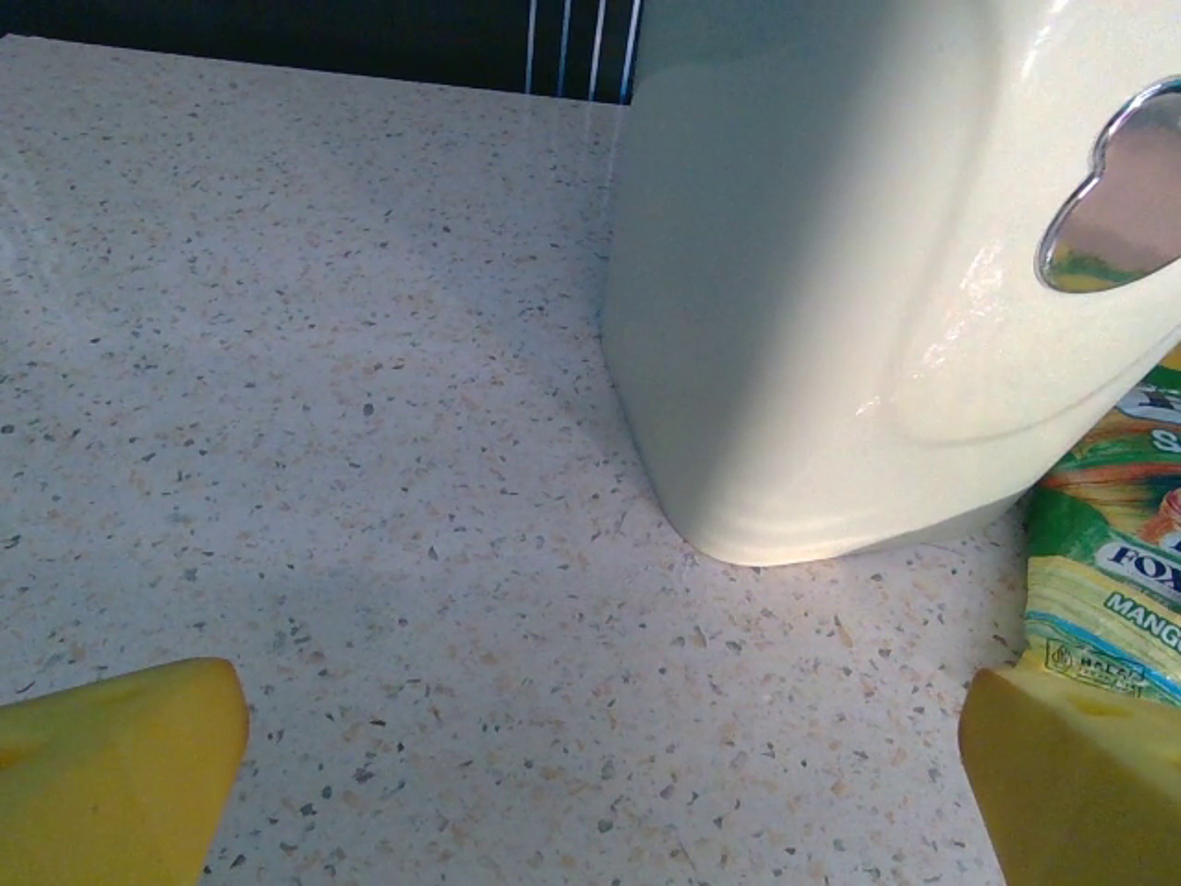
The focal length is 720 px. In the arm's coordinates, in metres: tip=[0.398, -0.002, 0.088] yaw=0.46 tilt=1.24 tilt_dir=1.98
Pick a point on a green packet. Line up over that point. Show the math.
Green packet: pixel (1104, 512)
Spot straight below the gripper: (547, 862)
Gap right in the image ≈ 0.150 m
Gap up in the image ≈ 0.087 m
Image right, in the arm's axes = (cos(yaw), sin(yaw)) = (cos(0.46), sin(0.46)) = (0.896, 0.444)
Image up, in the arm's axes = (-sin(yaw), cos(yaw)) = (-0.444, 0.896)
Move = gap right × image right + gap up × image up = 0.150 × (0.896, 0.444) + 0.087 × (-0.444, 0.896) = (0.096, 0.145) m
New position = tip + move = (0.398, -0.002) + (0.096, 0.145) = (0.494, 0.143) m
Length of the move = √(0.096² + 0.145²) = 0.174 m
Lined up to begin with (within 0.02 m)? 0.174 ≥ 0.02, so no
